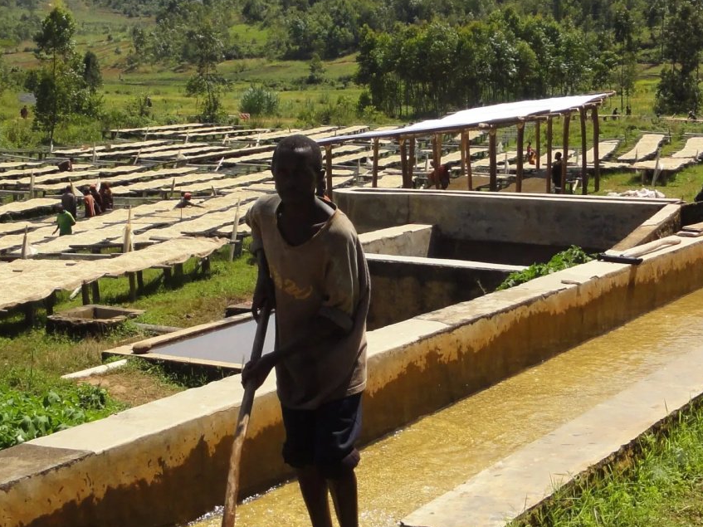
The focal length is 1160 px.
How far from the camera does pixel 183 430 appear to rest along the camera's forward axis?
473 centimetres

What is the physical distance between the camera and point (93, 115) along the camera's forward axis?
1856 inches

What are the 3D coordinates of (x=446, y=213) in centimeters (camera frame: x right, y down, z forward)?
(99, -52, 1217)

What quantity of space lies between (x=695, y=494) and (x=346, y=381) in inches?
53.3

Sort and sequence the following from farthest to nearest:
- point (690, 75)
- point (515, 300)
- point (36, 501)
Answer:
point (690, 75), point (515, 300), point (36, 501)

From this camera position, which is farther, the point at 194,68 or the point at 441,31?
the point at 194,68

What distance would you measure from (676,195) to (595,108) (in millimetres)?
4802

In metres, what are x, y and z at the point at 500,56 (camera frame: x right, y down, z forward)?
(6.25, -8.75, 48.87)

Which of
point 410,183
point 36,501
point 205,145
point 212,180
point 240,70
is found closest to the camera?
point 36,501

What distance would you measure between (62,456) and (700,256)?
6.69m

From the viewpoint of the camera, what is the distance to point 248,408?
3935 mm

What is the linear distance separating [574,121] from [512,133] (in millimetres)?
2565

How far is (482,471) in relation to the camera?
4.46 m

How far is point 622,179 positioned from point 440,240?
670 inches

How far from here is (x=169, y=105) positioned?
55642 mm

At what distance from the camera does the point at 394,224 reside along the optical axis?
12.5m

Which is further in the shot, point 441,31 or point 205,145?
point 441,31

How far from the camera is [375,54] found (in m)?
51.0

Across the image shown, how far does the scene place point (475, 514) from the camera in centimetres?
382

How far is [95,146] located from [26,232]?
20438mm

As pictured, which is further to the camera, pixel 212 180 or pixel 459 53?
pixel 459 53

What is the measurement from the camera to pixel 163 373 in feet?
29.4

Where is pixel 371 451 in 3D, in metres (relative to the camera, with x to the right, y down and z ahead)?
(0.10, 0.92, 5.73)
